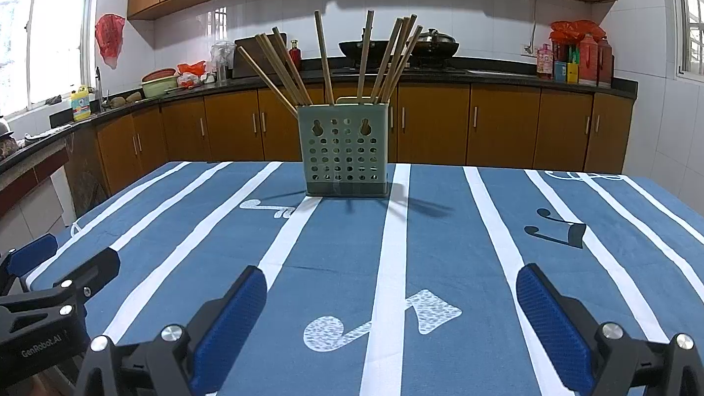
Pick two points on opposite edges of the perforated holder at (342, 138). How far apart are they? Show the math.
Real size ≈ 12.9 cm
Edges: (300, 146), (387, 146)
Size in the image = 387 − 300 = 87 px
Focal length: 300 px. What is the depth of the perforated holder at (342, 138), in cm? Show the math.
Distance from the camera = focal length × real size / size in the image = 300 × 12.9 / 87 = 44.5 cm
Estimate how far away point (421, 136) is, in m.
1.597
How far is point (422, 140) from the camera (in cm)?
160.6
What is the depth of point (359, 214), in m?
0.413
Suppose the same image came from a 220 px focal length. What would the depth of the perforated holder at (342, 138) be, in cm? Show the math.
Distance from the camera = focal length × real size / size in the image = 220 × 12.9 / 87 = 32.6 cm
